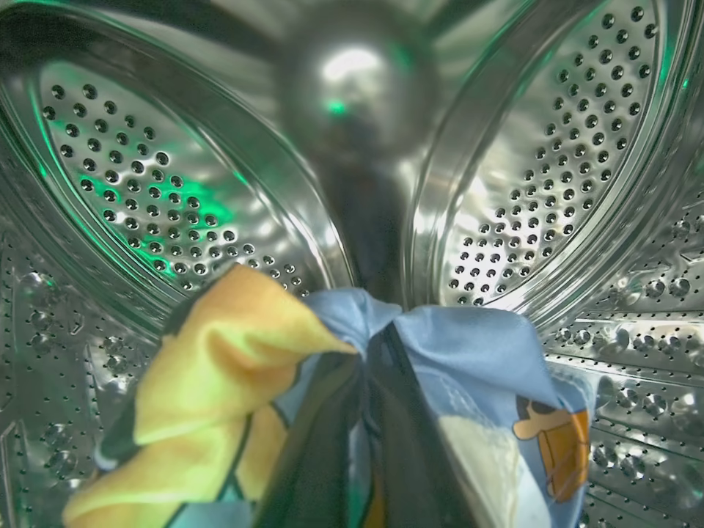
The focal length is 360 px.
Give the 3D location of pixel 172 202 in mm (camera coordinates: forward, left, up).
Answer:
(292, 144, 50)

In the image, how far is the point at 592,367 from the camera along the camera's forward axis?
0.883 ft

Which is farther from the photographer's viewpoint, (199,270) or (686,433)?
(199,270)

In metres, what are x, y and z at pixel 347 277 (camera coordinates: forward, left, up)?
(0.299, 0.003, -0.012)

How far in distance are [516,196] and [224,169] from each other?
23.6 centimetres

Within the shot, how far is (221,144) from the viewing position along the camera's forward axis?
26.7cm

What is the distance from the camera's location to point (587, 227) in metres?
0.30

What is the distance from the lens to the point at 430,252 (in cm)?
29.1

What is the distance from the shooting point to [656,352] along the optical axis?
0.771 ft

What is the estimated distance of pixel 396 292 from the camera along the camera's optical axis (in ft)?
0.99

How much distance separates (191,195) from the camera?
290mm

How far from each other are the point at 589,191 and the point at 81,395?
414 mm

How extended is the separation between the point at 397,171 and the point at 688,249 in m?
0.22

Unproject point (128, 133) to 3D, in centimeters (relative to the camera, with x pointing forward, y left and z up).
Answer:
(26.5, 16.4, 9.6)

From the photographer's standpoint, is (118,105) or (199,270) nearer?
(118,105)

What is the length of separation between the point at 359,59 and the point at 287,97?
0.06 meters

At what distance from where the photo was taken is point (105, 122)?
0.869 ft

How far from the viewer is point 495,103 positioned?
0.25 m

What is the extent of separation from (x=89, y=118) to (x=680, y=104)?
43.4 cm
